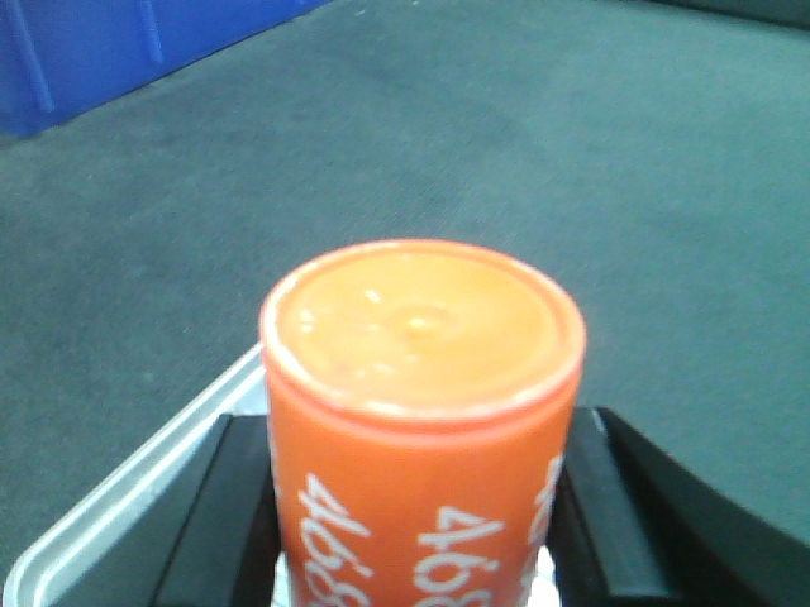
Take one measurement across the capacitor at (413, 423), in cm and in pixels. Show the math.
Physical size ~ 3.7 cm
Edges: (268, 423), (570, 423)
Apparent size = 570 - 268 = 302 px
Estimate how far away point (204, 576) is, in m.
0.07
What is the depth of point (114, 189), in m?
0.38
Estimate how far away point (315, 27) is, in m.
0.62
